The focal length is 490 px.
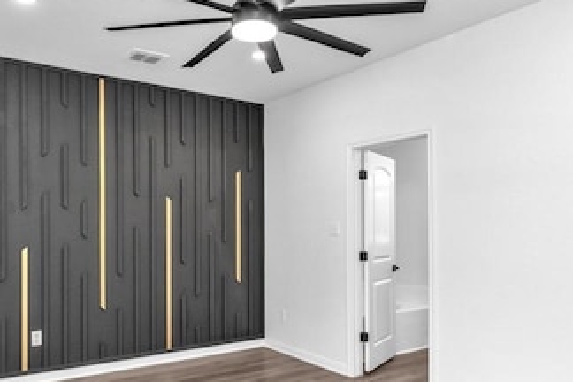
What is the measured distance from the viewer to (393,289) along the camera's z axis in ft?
16.8

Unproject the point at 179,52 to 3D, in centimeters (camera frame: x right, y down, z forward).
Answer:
(-87, -109, 397)

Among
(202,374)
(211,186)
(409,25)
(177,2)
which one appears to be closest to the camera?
(177,2)

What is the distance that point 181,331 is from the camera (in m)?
4.79

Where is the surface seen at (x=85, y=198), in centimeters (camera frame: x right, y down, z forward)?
(-181, 8, 428)

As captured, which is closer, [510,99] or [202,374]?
[510,99]

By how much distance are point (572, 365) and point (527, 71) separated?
184cm

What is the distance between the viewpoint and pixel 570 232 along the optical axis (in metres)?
3.12

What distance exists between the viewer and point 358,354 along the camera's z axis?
4.48m

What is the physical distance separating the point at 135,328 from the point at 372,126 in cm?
285

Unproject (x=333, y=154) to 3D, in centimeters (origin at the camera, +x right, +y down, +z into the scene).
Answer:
(42, -32, 479)

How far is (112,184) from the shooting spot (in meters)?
4.44

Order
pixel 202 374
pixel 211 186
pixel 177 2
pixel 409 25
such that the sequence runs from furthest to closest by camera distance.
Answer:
pixel 211 186 > pixel 202 374 > pixel 409 25 > pixel 177 2

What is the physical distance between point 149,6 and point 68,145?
1693 mm

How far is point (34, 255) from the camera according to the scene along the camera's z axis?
3.97 meters

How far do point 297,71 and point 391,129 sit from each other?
102cm

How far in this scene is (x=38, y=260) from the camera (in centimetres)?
398

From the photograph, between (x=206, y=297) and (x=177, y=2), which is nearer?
(x=177, y=2)

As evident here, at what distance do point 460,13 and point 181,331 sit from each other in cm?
363

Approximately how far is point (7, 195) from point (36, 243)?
17.9 inches

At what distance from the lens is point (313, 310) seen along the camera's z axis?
490 cm

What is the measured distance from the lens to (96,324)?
425cm

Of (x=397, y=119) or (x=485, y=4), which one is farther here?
(x=397, y=119)
